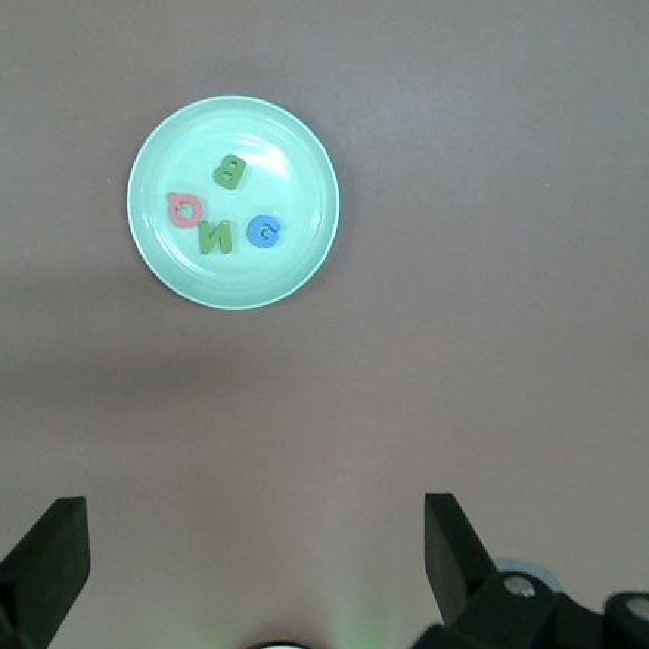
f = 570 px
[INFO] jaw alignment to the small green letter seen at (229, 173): 4.7 cm left / 13.3 cm up.
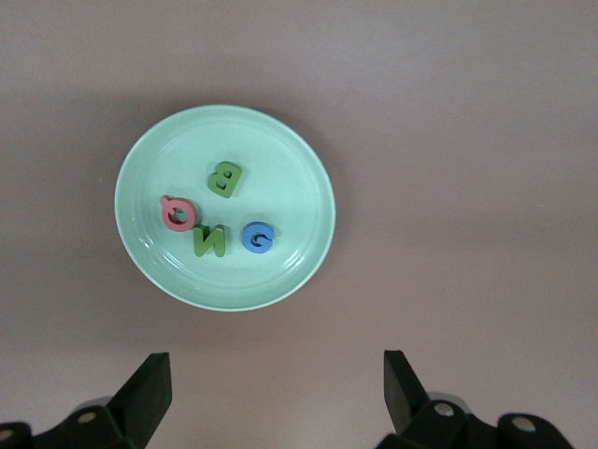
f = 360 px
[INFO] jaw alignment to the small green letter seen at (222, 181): 6.1 cm left / 8.0 cm up.
